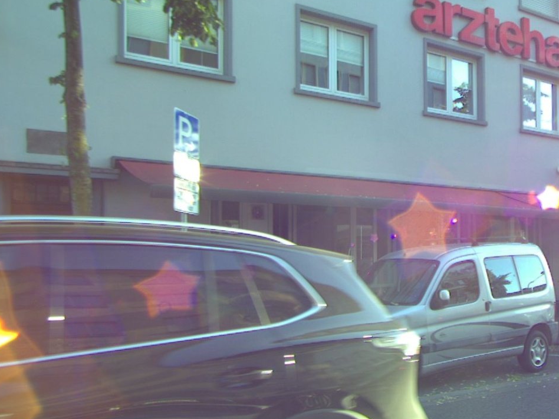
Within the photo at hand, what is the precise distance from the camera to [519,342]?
25.1 feet

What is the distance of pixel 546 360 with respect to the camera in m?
8.09

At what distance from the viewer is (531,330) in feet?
25.4

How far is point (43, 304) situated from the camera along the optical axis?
2.64 m

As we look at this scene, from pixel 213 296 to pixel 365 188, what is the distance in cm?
689

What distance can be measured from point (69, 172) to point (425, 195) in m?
6.50

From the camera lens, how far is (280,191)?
8919 mm

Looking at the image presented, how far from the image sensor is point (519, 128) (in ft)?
48.3

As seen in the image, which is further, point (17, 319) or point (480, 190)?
point (480, 190)

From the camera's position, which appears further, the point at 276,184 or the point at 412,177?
the point at 412,177

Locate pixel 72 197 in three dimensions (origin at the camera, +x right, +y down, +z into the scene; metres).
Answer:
(-2.05, -0.10, 6.01)

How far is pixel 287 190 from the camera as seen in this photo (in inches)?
355

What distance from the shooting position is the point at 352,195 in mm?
9551

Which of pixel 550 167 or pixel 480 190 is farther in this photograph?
pixel 550 167

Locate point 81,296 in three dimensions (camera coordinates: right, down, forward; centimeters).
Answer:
(-86, 37, 262)

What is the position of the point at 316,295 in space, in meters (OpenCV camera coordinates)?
(0.18, 0.40, 2.76)

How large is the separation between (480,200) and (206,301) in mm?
8653

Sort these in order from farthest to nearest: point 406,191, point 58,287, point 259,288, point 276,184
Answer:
1. point 406,191
2. point 276,184
3. point 259,288
4. point 58,287

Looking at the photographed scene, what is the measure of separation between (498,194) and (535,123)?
371 centimetres

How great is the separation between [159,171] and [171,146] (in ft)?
10.2

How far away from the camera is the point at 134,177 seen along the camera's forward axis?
32.3 feet

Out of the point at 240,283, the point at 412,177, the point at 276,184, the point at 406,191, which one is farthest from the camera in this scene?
the point at 412,177

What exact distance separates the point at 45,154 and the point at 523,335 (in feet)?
24.5
